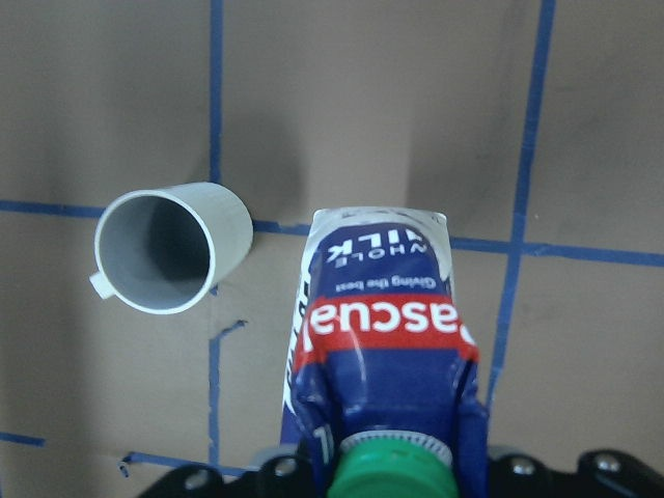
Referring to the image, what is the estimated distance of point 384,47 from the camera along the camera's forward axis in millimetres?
355

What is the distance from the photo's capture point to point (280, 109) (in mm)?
376

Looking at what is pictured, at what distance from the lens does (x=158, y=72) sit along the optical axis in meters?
0.382

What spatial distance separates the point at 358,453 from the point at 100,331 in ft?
1.321

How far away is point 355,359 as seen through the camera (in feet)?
0.379

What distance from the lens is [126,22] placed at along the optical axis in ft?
1.235

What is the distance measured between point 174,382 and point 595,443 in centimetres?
37.0

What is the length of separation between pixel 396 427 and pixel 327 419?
0.016m

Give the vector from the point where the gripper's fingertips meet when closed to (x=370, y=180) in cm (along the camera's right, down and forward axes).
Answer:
(1.7, -11.2, 21.8)

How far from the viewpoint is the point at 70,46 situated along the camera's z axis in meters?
0.387

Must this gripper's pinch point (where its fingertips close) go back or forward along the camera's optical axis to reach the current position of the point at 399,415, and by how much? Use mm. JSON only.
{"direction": "back", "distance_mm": 49}

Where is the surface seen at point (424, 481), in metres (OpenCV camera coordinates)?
(0.020, 0.050, 0.104)

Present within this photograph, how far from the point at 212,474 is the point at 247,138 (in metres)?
0.312

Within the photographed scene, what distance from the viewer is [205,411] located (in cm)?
44.7

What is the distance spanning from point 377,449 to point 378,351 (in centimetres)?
2.2

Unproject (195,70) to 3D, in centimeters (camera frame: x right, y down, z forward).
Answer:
(-10.8, -14.0, 37.8)

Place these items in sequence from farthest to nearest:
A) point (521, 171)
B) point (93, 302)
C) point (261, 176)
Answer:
point (93, 302), point (261, 176), point (521, 171)

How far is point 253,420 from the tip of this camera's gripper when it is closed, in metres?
0.311

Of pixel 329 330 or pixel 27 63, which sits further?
pixel 27 63

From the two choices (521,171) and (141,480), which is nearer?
(521,171)

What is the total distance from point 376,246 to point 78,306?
388 mm

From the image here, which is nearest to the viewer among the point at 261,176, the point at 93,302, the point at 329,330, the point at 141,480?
the point at 329,330

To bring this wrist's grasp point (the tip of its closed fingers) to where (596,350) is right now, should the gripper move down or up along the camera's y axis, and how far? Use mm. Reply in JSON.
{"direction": "down", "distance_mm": 23}

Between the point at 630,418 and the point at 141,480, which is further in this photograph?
the point at 141,480

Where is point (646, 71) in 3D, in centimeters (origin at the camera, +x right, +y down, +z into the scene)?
(21.9, -12.5, 33.6)

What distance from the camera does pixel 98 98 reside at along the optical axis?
39.3 centimetres

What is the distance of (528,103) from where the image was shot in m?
0.351
